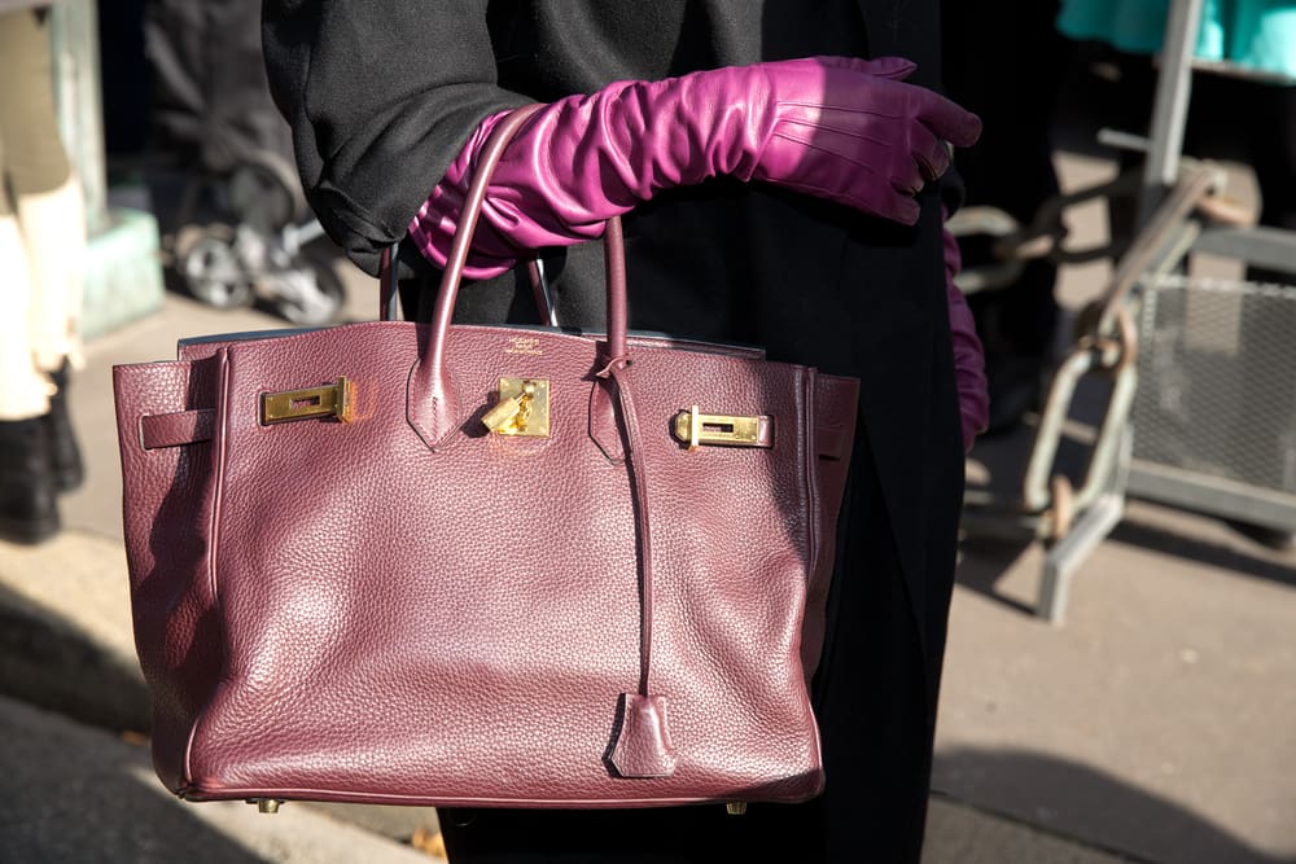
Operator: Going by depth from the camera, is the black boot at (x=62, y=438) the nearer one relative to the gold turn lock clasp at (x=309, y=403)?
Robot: no
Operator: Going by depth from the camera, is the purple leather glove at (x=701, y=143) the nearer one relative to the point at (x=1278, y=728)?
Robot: yes
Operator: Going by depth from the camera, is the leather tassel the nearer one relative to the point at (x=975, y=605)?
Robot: yes
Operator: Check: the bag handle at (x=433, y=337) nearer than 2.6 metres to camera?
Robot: yes
